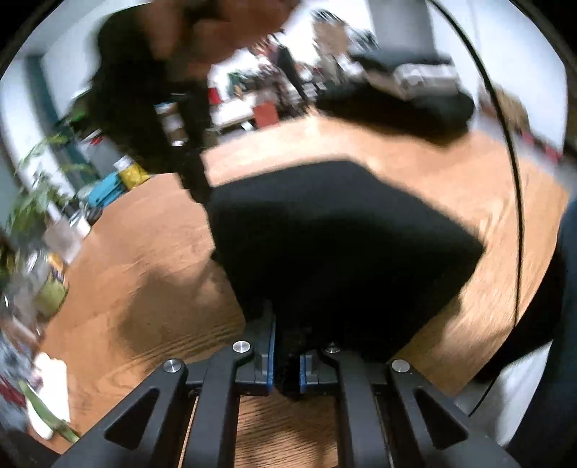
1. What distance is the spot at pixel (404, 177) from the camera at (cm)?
29.4 cm
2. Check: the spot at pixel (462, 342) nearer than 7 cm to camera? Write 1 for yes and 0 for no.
0
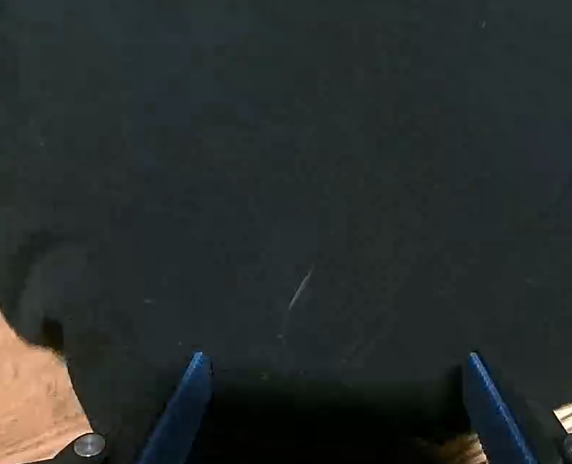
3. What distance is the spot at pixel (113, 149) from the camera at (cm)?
15.8 cm
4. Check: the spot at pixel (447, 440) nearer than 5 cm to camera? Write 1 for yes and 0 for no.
0
